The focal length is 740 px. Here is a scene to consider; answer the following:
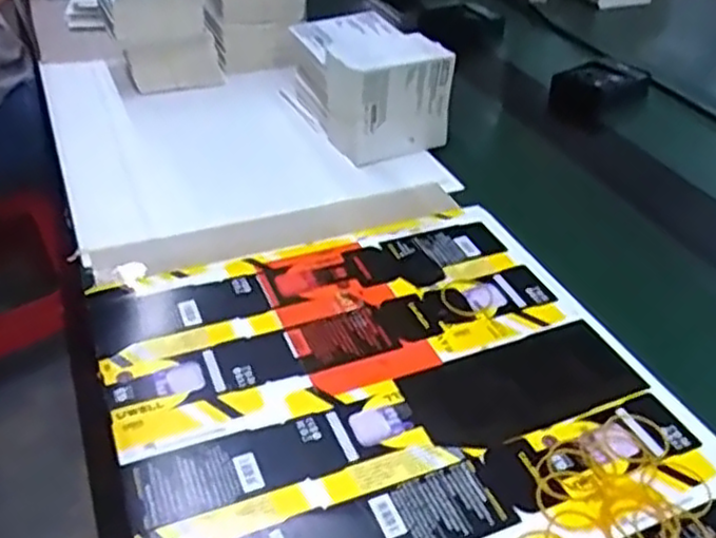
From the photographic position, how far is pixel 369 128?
2.722ft

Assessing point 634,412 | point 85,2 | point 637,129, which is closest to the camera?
point 634,412

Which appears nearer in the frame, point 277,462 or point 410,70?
point 277,462

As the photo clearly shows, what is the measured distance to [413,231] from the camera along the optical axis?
742 millimetres

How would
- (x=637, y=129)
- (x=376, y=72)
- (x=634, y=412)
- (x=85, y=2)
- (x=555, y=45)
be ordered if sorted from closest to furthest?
1. (x=634, y=412)
2. (x=376, y=72)
3. (x=637, y=129)
4. (x=85, y=2)
5. (x=555, y=45)

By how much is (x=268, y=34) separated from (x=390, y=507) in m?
0.751

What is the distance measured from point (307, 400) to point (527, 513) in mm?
178

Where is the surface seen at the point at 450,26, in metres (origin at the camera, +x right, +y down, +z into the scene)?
(0.162, -0.423, 1.289)

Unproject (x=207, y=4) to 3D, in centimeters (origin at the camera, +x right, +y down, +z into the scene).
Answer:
(-20.0, -35.1, 98.2)

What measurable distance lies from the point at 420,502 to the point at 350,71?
48.5 cm

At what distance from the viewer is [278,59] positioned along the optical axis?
106.0cm

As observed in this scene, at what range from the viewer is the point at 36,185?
4.972 ft

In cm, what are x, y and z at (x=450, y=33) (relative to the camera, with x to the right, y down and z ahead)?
(16.2, -41.1, 128.6)

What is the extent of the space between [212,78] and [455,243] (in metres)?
0.494

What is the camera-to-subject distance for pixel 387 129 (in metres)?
0.840

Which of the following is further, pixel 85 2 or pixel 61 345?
pixel 61 345

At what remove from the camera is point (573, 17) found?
4.420ft

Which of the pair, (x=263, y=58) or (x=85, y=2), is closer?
(x=263, y=58)

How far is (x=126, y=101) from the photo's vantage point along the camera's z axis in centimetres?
97.2

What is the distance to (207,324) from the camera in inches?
24.56

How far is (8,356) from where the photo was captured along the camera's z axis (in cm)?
163.2

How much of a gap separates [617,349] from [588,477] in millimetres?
144

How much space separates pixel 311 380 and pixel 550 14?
3.301 ft
